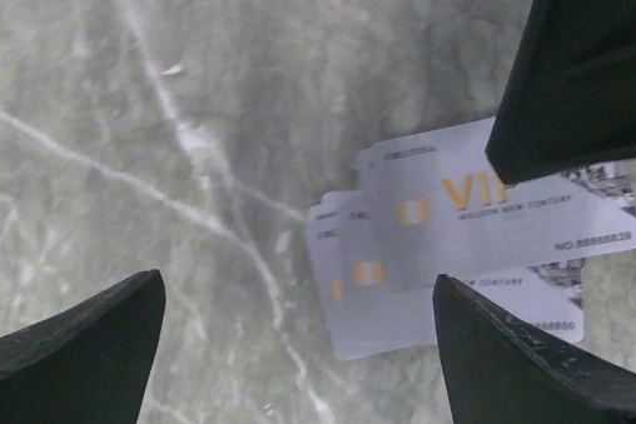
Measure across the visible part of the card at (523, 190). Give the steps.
Physical size ≈ 8.9 cm
Edges: (374, 218), (627, 171)
Apparent size = sqrt((627 - 374)^2 + (218 - 171)^2) = 257 px
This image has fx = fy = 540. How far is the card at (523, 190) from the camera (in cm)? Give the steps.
Distance from the camera = focal length * physical size / apparent size = 540 * 8.9 / 257 = 18.7 cm
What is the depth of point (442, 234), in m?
0.198
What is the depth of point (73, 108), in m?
0.232
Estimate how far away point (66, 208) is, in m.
0.233
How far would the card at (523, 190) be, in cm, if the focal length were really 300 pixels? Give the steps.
Distance from the camera = focal length * physical size / apparent size = 300 * 8.9 / 257 = 10.4 cm
